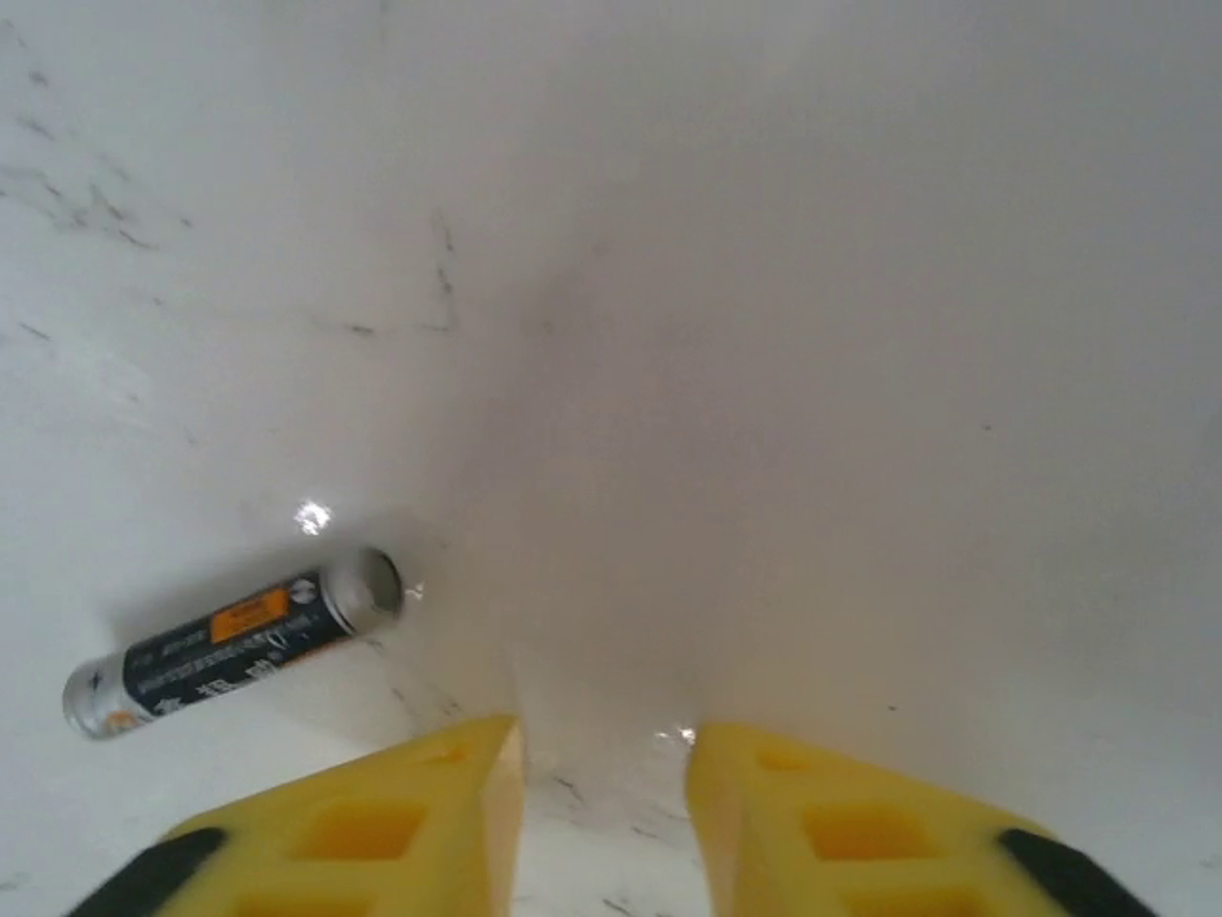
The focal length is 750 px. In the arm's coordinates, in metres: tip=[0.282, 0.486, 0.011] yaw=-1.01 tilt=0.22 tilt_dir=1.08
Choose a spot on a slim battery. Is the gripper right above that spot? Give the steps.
Slim battery: pixel (239, 644)
Spot straight below the gripper: (615, 754)
Offset right in the image ≈ -0.042 m
Offset up in the image ≈ 0.017 m
Image right, in the arm's axes = (cos(yaw), sin(yaw)) = (cos(-1.01), sin(-1.01)) = (0.532, -0.847)
Image up, in the arm's axes = (-sin(yaw), cos(yaw)) = (0.847, 0.532)
Move = offset right · image right + offset up · image up = -0.042 · (0.532, -0.847) + 0.017 · (0.847, 0.532) = (-0.008, 0.045) m
Goal = tip + move = (0.282, 0.486) + (-0.008, 0.045) = (0.274, 0.531) m
Distance to move = √((-0.008)² + 0.045²) = 0.046 m
Lined up (within 0.02 m)? 0.046 ≥ 0.02, so no
